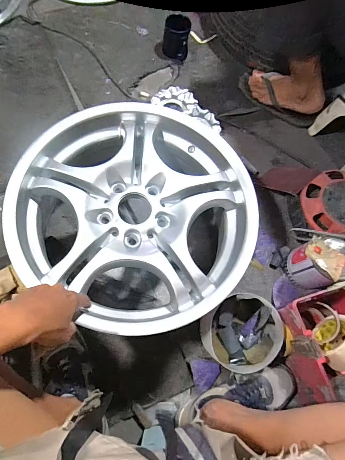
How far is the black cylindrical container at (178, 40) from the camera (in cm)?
91.9
